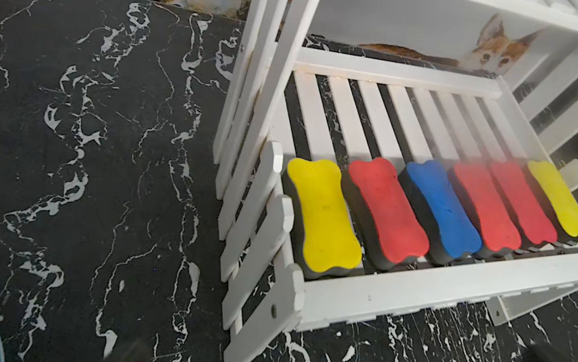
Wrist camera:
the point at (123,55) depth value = 45 cm.
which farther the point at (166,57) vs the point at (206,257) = The point at (166,57).
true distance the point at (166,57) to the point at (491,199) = 38 cm.
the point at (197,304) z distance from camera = 34 cm.
